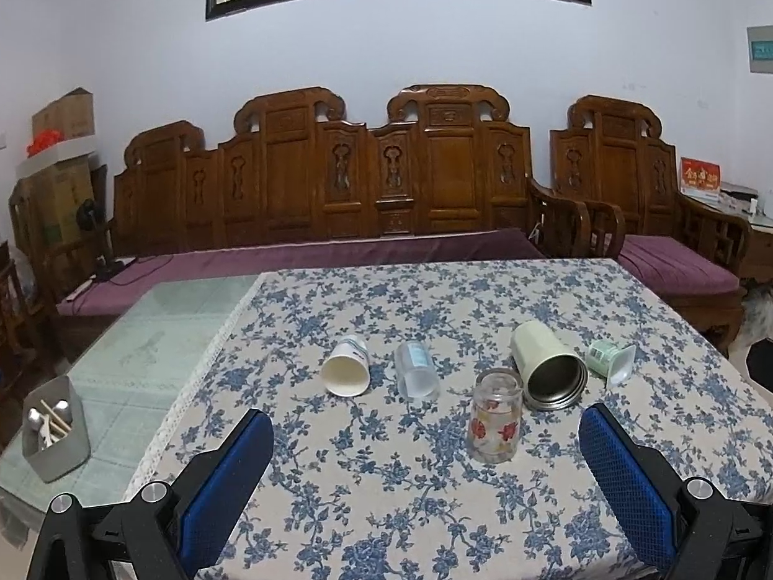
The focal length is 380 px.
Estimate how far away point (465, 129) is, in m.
1.493
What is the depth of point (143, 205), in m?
1.483
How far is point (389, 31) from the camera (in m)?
1.335
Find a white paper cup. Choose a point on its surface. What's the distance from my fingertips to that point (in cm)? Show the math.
Where the fingertips would meet: pixel (427, 402), depth ≈ 13.1 cm
White paper cup: pixel (347, 369), depth ≈ 52.3 cm
Ahead = object depth − fingertip depth = 52.3 − 13.1 = 39.2 cm
Right of the fingertips ≈ -11.3 cm
Down from the fingertips ≈ 5.9 cm
Distance = √(ahead² + right² + down²) = √(39.2² + (-11.3)² + 5.9²) = 41.2 cm
